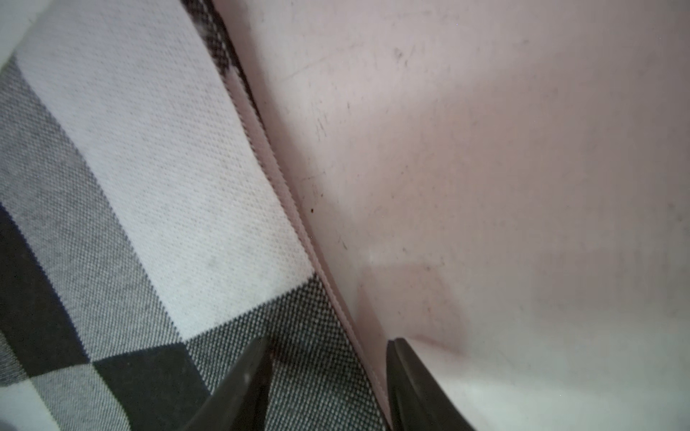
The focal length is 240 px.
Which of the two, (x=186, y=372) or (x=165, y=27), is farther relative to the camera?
(x=186, y=372)

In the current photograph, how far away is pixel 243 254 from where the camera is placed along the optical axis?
0.302 ft

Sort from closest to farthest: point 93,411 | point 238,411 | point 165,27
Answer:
point 238,411 → point 165,27 → point 93,411

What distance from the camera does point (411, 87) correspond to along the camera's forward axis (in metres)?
0.084

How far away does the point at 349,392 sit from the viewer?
9.9cm

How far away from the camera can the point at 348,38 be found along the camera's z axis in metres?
0.085

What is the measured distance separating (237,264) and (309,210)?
0.113 feet

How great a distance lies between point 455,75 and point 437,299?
0.077 metres

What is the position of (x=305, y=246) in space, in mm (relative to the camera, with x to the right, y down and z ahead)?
(-11, 11, 92)

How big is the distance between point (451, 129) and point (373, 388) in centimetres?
9.6

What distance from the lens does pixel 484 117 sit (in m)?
0.081

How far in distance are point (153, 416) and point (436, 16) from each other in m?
0.210

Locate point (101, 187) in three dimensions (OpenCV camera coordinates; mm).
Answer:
(-95, -11, 99)

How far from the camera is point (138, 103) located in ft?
0.289

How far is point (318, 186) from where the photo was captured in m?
0.099

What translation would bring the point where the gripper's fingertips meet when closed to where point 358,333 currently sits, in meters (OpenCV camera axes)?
(0.010, 0.000, 0.015)

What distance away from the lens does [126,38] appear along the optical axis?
0.085 m

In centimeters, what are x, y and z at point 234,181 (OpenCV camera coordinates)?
(-3.6, -1.1, 8.6)

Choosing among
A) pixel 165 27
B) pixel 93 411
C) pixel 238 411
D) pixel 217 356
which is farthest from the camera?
pixel 93 411

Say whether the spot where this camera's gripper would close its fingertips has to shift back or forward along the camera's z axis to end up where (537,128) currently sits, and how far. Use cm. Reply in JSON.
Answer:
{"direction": "back", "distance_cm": 1.8}

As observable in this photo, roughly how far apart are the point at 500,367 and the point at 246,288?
106mm

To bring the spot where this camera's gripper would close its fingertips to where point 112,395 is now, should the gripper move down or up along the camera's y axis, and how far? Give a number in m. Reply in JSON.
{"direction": "down", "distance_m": 0.043}

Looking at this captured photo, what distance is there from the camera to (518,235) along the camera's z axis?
86 mm

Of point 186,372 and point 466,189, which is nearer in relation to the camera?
point 466,189

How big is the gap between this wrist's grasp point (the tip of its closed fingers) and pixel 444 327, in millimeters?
46

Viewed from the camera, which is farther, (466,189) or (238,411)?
(466,189)

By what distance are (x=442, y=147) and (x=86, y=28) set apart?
13.4 centimetres
